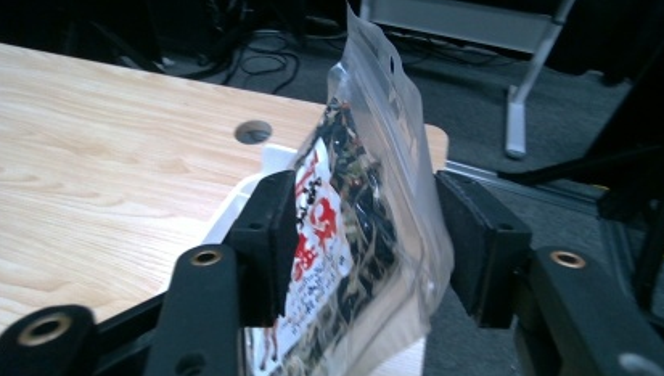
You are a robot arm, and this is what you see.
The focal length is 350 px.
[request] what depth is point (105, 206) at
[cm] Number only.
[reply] 38.0
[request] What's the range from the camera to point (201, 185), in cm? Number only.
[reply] 40.2
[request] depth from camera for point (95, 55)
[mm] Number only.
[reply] 1432
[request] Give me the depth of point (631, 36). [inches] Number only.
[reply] 60.7
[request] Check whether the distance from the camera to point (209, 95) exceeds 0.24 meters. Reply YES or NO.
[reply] YES
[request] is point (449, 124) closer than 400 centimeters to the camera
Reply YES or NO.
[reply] YES
